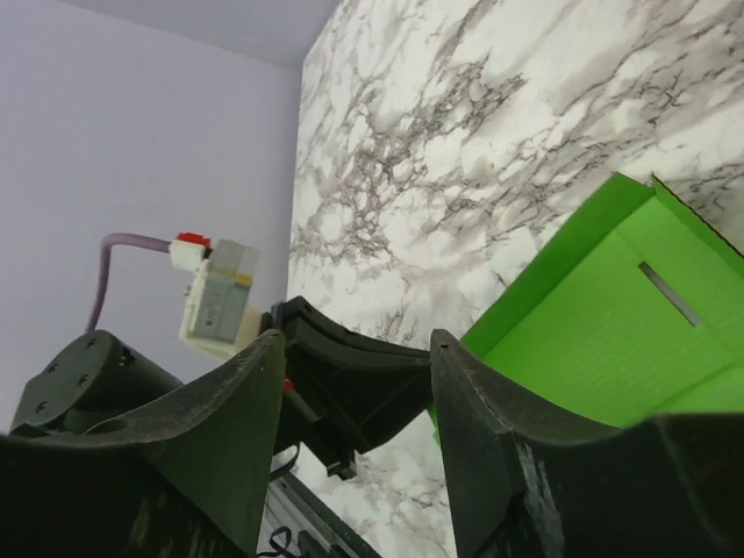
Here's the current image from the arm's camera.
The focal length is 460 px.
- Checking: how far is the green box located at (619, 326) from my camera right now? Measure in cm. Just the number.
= 22
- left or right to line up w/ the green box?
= right
